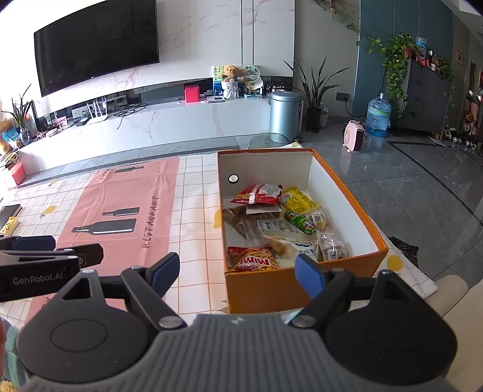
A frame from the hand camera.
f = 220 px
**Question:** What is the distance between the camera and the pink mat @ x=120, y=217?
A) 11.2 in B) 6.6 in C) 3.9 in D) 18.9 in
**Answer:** D

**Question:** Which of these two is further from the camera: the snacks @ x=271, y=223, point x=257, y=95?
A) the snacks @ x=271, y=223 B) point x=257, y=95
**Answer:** B

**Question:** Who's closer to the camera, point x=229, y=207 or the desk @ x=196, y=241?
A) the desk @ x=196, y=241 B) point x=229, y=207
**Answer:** A

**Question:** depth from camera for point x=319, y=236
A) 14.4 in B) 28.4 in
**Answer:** A

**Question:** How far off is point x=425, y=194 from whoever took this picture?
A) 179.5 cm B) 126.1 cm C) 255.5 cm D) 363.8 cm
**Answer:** B

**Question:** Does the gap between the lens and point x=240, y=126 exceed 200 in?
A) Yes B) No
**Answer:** B

